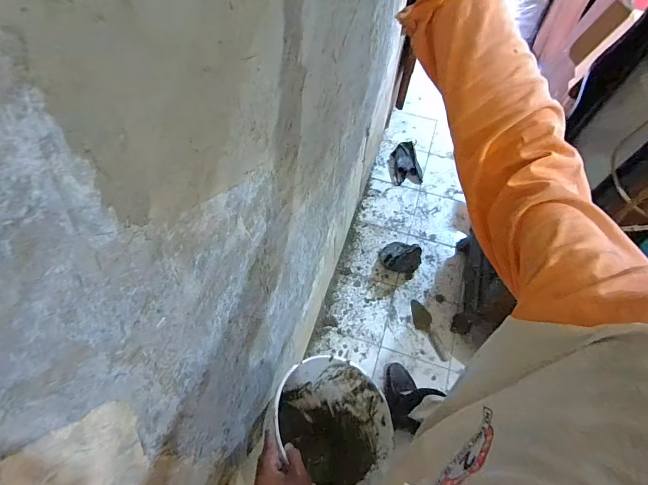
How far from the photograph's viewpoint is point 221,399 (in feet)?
1.92

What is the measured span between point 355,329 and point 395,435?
3.101 ft

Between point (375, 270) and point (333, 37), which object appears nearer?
point (333, 37)

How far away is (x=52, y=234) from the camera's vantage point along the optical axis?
0.20 metres

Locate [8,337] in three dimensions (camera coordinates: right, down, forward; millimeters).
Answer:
(-176, 53, 194)

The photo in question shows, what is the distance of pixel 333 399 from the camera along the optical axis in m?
0.77

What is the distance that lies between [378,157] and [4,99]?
206.2cm

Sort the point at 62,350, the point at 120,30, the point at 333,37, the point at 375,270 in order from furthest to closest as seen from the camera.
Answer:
the point at 375,270 → the point at 333,37 → the point at 62,350 → the point at 120,30

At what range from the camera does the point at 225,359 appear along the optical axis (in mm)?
545

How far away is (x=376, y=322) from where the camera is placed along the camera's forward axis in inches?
63.24

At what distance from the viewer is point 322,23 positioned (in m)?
0.54

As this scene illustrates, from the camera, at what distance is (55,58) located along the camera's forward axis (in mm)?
179

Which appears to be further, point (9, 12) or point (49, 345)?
point (49, 345)

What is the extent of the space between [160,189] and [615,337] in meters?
0.34

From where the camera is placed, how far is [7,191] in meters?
0.17

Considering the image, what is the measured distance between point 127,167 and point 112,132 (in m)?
0.03

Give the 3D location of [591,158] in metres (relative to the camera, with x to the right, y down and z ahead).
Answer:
(0.718, -0.227, 0.932)

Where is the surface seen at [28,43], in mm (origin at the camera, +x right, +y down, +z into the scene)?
(-141, -95, 165)

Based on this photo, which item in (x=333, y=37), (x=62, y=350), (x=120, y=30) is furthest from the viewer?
(x=333, y=37)

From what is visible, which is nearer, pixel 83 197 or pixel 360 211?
pixel 83 197

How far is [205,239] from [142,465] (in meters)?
0.26

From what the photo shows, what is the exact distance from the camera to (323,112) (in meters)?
0.70

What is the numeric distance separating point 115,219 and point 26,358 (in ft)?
0.33
